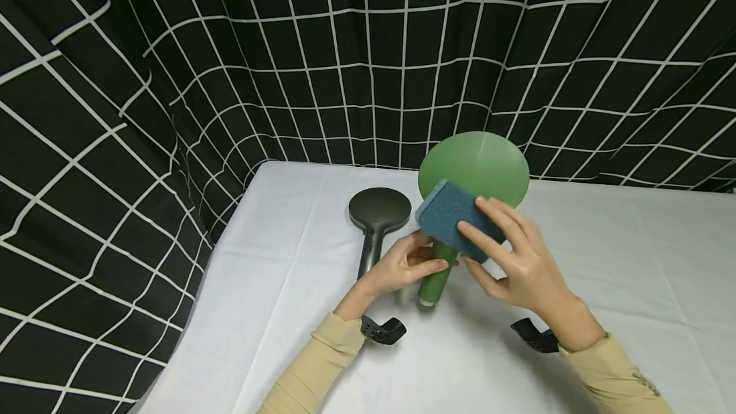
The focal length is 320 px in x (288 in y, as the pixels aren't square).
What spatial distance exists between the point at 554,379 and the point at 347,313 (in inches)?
11.52

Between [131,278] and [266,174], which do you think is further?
[266,174]

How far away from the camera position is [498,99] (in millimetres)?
518

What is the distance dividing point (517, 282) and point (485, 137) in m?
0.193

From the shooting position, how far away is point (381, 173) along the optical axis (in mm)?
703

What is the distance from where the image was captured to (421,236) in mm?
436

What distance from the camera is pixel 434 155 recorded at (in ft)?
1.359

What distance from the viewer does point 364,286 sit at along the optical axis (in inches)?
16.15

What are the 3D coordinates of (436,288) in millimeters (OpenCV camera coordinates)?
(93, 125, 448)

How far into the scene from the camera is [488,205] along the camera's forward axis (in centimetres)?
36.1

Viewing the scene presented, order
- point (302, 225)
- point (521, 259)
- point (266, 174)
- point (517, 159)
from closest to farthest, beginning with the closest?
point (521, 259) → point (517, 159) → point (302, 225) → point (266, 174)

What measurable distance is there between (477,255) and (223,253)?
433 mm

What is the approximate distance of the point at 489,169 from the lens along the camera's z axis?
0.399m

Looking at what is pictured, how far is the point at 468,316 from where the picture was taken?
498 mm

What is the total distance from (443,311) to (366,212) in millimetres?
232

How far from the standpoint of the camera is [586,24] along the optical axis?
43.1cm

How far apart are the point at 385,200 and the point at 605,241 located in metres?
0.383

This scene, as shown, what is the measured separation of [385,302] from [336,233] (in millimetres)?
170

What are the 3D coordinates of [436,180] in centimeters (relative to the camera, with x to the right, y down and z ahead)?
(8.6, -3.8, 41.4)

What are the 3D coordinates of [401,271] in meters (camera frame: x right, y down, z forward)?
(0.041, 0.091, 0.405)

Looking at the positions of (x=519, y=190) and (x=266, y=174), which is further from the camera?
(x=266, y=174)

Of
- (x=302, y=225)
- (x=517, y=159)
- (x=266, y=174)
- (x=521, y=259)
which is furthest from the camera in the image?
(x=266, y=174)

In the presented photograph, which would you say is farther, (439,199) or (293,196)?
(293,196)
